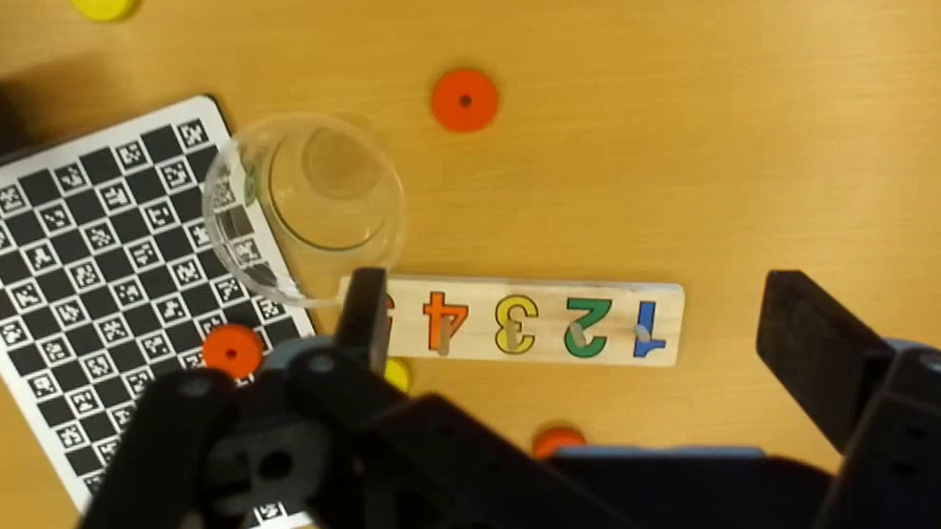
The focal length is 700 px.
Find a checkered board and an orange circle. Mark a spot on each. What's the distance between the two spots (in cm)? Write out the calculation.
Checkered board: pixel (96, 290), depth ≈ 44.1 cm
Orange circle: pixel (465, 91), depth ≈ 40.7 cm
Gap in the image plane ≈ 26.1 cm
Depth gap = 44.1 - 40.7 = 3.4 cm
Total distance = sqrt(gap in the image plane^2 + depth gap^2) = sqrt(26.1^2 + 3.4^2) = 26.3 cm
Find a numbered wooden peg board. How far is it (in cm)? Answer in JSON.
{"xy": [511, 318], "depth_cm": 44.2}
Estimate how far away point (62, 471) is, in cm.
47.1
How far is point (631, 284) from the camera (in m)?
0.44
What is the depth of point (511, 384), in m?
0.47
